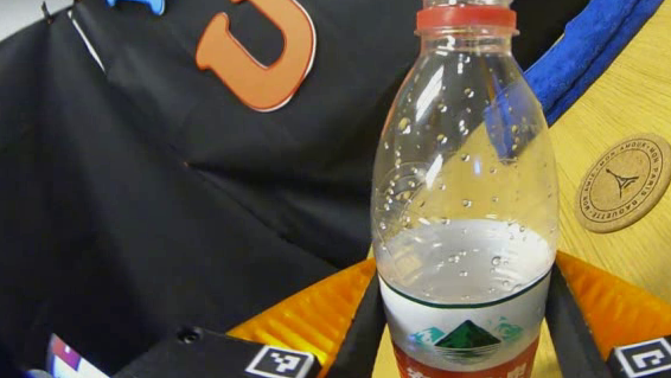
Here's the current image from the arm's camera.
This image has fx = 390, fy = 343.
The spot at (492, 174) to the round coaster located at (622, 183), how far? Best guess: 7.6 in.
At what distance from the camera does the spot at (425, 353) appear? 4.4 in from the camera.
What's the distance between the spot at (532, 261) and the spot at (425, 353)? It comes to 1.9 in.
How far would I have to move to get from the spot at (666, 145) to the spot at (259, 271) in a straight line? Close to 31.7 in.
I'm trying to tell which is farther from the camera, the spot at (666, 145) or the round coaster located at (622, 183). The farther one is the round coaster located at (622, 183).
